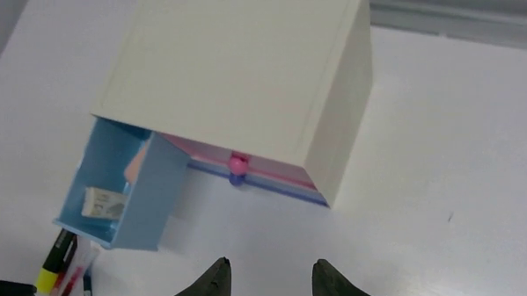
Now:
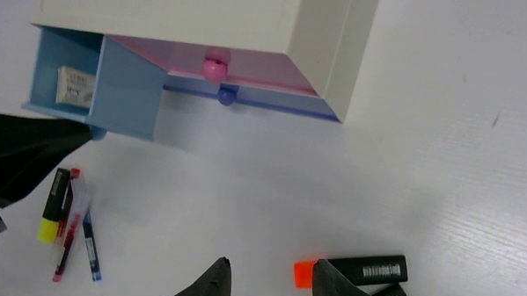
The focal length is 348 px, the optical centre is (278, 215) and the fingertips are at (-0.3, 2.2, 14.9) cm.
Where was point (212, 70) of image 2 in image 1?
[236, 164]
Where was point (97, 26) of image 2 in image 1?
[147, 123]
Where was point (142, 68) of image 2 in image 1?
[174, 154]
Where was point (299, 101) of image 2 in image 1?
[298, 189]
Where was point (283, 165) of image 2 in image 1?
[278, 238]
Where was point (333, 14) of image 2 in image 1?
[332, 134]
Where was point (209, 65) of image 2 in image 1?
[235, 161]
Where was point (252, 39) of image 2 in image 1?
[277, 153]
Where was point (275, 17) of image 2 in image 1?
[296, 140]
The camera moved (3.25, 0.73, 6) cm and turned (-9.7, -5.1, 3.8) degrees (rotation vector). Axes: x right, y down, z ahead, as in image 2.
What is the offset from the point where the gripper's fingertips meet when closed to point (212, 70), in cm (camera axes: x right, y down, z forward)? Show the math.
Match in image 1: (236, 164)
Lens distortion: small
Without the rotation = (236, 164) rotated by (9.7, 5.1, -3.8) degrees = (261, 104)
Disparity in x = 261 − 212 = 49 px
Pixels from centre = 261 − 278 = -17 px
Depth = (focal length × move right − pixels from centre × move ahead) ÷ disparity = (348 × 3.25 − (-17) × 6) ÷ 49 = (1131 − (-102)) ÷ 49 = 1233 ÷ 49 = 25.2 cm
Right of the camera = (x − centre x) × depth ÷ focal length = (212 − 278) × 25.2 ÷ 348 = -4.8 cm
Down from the camera = (y − centre y) × depth ÷ focal length = (70 − 215) × 25.2 ÷ 348 = -10.5 cm
Offset = (right, down, depth) − fingertips = (-4.8, -10.5, 25.2) − (-0.3, 2.2, 14.9) = (-4.5, -12.7, 10.3) cm
Would closing now pinch that exact spot? no
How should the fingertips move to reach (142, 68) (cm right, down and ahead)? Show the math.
Match in image 1: (174, 154)
Lens distortion: small
Without the rotation = (174, 154) rotated by (9.7, 5.1, -3.8) degrees = (197, 99)
Disparity in x = 197 − 142 = 55 px
Pixels from centre = 197 − 278 = -81 px
Depth = (focal length × move right − pixels from centre × move ahead) ÷ disparity = (348 × 3.25 − (-81) × 6) ÷ 55 = (1131 − (-486)) ÷ 55 = 1617 ÷ 55 = 29.4 cm
Right of the camera ≈ -11.6 cm
Down from the camera ≈ -12.7 cm
Offset = (right, down, depth) − fingertips = (-11.6, -12.7, 29.4) − (-0.3, 2.2, 14.9) = (-11.3, -14.9, 14.5) cm
Would closing now pinch that exact spot? no
